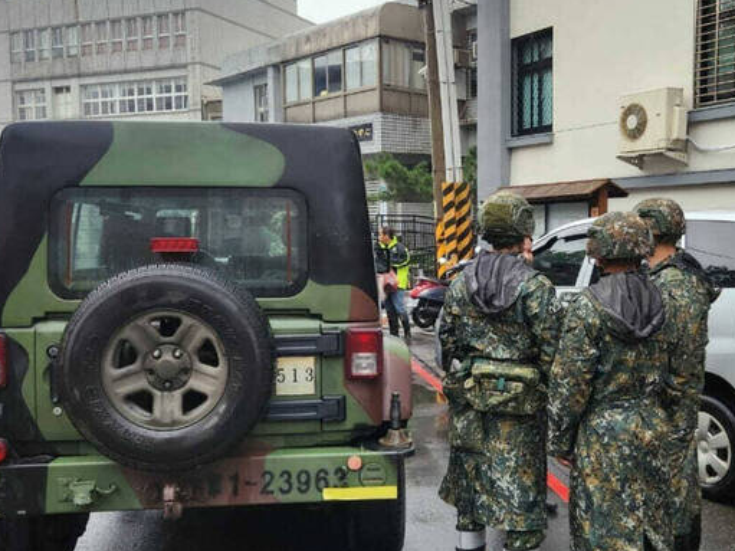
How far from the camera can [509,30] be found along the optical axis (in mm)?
13749

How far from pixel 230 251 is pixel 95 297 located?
0.72 m

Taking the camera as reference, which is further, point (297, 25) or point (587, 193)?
point (297, 25)

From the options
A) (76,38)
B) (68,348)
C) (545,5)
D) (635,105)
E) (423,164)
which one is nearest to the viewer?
(68,348)

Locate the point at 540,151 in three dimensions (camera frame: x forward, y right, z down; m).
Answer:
(13.30, 3.14, -2.25)

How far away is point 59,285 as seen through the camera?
3400mm

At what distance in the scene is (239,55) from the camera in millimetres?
29489

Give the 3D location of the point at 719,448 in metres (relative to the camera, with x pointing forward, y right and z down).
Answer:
(4.56, 2.18, 1.06)

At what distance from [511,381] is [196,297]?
4.41 ft

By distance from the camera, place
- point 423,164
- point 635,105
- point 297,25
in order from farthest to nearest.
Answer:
1. point 297,25
2. point 423,164
3. point 635,105

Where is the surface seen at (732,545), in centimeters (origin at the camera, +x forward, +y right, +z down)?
(403, 199, 147)

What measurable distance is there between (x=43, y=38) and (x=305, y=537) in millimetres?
47679

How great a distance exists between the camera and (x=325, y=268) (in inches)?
138

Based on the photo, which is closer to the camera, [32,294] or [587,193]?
[32,294]

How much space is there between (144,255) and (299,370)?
0.92 m

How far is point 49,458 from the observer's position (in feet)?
10.7

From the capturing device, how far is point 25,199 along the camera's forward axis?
11.1 ft

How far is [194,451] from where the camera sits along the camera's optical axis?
9.95ft

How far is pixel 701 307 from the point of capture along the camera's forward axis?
3.16 metres

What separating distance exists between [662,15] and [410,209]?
1293 centimetres

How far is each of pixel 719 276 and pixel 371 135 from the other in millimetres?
19415

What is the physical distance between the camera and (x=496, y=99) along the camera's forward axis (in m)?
14.0

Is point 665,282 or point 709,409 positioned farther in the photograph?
point 709,409
